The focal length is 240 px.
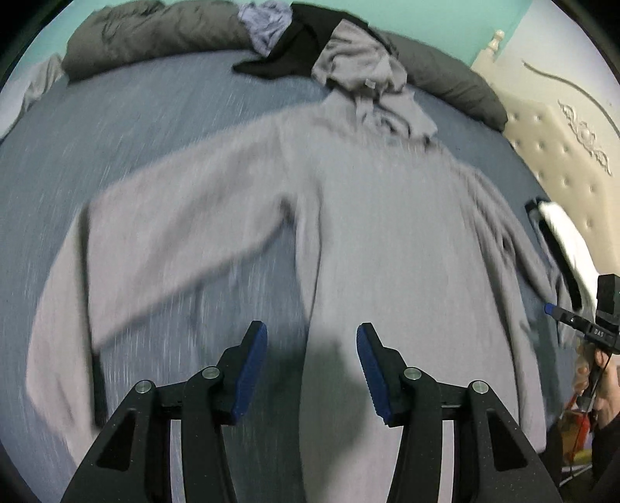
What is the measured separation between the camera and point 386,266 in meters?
0.25

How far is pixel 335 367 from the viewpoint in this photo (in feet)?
0.62

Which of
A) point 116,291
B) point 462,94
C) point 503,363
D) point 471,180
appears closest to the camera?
point 116,291

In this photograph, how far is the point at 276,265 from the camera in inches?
8.85

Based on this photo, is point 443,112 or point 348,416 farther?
point 443,112

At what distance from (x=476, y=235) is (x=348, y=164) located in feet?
0.83

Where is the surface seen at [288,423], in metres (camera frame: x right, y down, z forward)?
(-0.019, 0.136, 0.169)

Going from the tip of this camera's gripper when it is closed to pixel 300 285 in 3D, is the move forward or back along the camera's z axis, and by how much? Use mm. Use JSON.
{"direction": "forward", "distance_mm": 86}

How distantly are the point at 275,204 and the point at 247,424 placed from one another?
0.20m

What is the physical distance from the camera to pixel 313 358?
192mm

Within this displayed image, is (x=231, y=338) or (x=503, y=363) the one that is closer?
(x=231, y=338)

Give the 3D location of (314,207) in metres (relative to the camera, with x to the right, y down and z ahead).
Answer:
(0.004, -0.057, 0.239)

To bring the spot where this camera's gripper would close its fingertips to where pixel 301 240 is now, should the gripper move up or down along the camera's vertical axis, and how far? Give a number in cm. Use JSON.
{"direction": "up", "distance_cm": 5.6}

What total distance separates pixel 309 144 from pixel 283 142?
3.4cm

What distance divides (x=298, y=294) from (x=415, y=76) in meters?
0.87

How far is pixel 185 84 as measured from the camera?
12.97 inches

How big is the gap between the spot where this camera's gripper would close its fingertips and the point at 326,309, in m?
0.08

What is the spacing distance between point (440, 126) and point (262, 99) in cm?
51.5

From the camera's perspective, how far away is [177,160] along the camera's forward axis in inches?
8.77

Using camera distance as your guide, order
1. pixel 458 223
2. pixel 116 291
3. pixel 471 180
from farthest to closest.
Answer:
pixel 471 180
pixel 458 223
pixel 116 291

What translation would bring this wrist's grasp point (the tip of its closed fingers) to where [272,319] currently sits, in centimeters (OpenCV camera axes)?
(-3.3, 1.5, 7.5)

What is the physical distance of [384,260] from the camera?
0.25 m

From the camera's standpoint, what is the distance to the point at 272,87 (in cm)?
38.2

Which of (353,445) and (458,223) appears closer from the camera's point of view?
(353,445)

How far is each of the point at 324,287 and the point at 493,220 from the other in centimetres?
36.2

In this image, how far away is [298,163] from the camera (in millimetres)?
259

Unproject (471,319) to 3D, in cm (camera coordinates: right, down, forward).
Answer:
(21.0, 7.4, 25.5)
